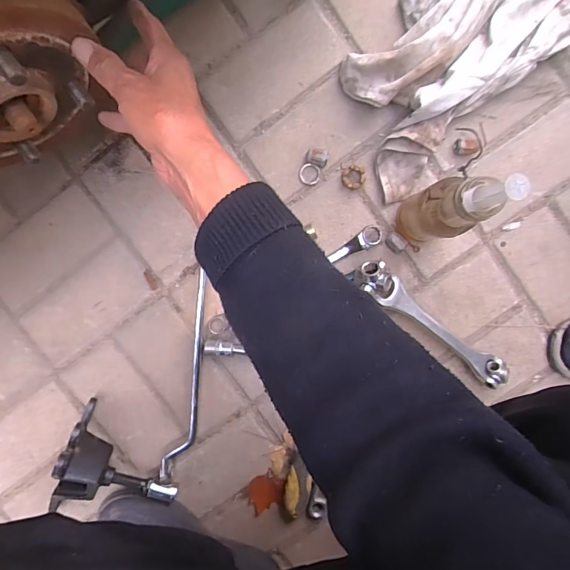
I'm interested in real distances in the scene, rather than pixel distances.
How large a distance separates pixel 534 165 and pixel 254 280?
1.540ft

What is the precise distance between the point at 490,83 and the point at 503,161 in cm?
9.9

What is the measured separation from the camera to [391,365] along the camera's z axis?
224mm

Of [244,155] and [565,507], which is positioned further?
[244,155]

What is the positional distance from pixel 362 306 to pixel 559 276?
1.396 feet

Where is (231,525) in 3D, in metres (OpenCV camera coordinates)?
(-0.079, 0.357, 0.599)

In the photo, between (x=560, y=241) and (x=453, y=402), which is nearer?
(x=453, y=402)

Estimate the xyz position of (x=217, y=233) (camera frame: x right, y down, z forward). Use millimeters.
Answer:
(-44, -33, 264)

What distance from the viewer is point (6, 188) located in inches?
21.83

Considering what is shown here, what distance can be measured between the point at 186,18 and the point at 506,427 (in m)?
0.58

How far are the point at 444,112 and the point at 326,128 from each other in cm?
14.6

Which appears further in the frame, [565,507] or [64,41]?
[64,41]

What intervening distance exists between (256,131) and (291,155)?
0.181 feet

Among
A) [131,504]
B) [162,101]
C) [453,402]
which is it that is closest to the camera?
[453,402]

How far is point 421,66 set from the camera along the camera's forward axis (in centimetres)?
46.7

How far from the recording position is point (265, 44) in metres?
0.52

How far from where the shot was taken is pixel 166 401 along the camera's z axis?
1.884ft

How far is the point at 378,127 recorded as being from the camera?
527 millimetres

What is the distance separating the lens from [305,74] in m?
0.53

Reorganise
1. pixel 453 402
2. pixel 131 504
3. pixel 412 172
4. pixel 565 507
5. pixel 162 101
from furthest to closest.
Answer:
pixel 131 504, pixel 412 172, pixel 162 101, pixel 453 402, pixel 565 507

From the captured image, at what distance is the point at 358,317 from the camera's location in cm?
23.9

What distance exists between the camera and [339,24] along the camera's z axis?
52.2 centimetres

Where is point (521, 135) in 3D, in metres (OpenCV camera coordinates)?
(0.311, -0.197, 0.525)
